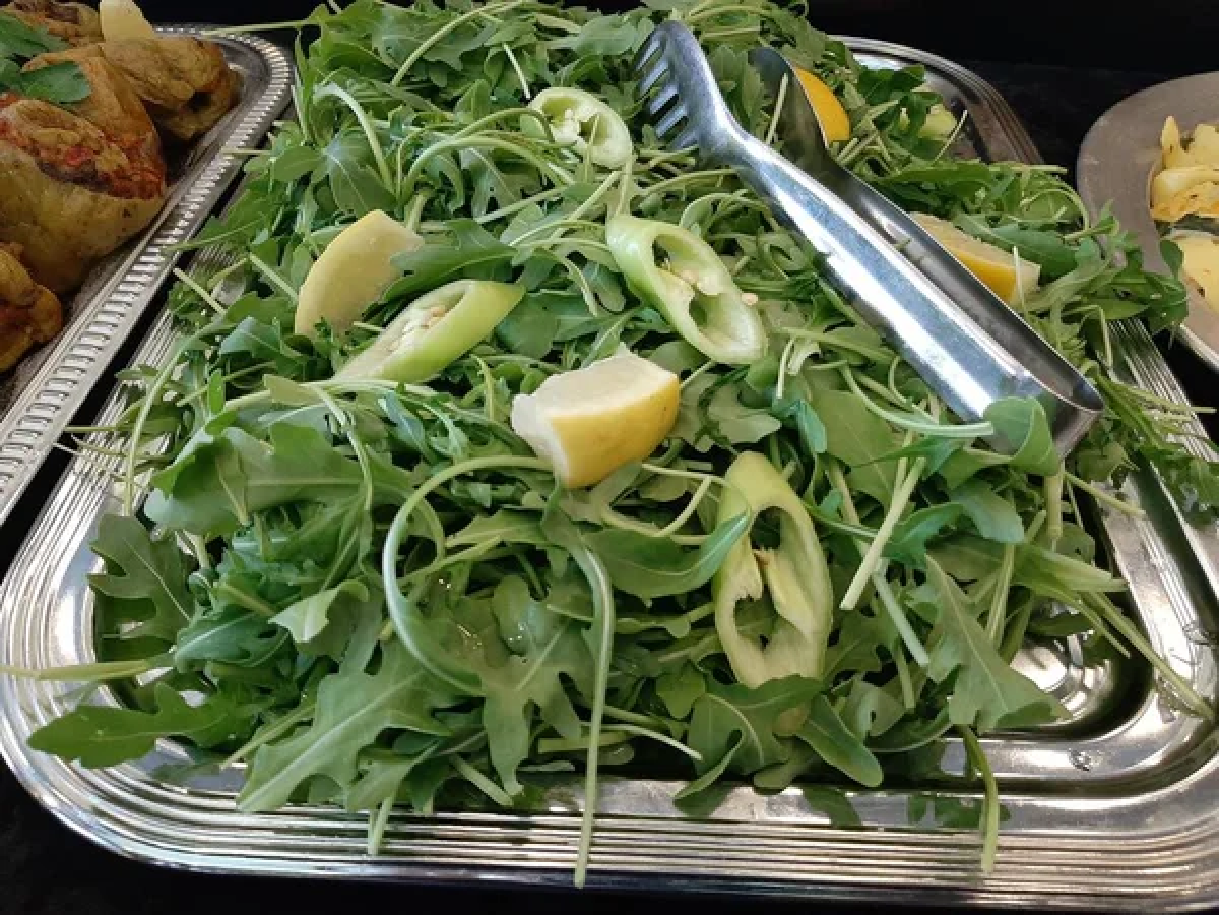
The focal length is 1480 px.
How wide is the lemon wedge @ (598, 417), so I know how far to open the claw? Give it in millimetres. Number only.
31
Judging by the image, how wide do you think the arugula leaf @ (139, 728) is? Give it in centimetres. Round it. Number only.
2
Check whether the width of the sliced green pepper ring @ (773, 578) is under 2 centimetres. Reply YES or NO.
NO
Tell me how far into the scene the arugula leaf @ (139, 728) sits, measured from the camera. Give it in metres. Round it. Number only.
0.41
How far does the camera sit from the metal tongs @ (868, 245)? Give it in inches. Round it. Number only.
19
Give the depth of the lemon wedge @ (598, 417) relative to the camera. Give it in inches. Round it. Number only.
17
